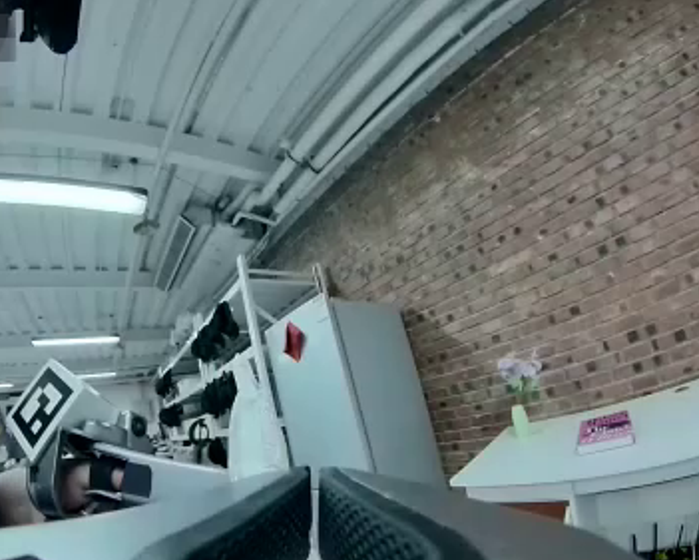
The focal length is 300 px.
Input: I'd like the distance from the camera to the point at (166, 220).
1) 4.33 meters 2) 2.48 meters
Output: 2)
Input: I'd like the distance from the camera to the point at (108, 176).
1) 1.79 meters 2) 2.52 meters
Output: 1)
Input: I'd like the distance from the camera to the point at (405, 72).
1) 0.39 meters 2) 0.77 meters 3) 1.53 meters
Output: 3)
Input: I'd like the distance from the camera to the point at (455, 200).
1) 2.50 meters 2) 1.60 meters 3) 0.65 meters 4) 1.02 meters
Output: 2)
